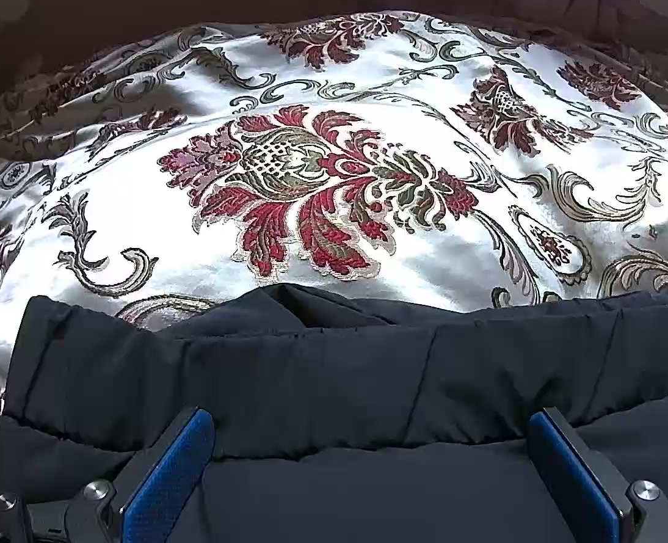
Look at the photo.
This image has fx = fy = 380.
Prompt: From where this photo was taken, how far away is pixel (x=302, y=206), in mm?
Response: roughly 195 mm

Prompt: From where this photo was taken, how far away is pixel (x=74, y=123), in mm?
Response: roughly 430 mm

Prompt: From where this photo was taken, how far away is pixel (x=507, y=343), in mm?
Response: roughly 117 mm

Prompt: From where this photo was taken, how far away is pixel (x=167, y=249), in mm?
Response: roughly 173 mm

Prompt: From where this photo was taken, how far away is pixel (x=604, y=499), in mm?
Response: roughly 54 mm

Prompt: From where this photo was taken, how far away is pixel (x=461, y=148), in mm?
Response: roughly 264 mm

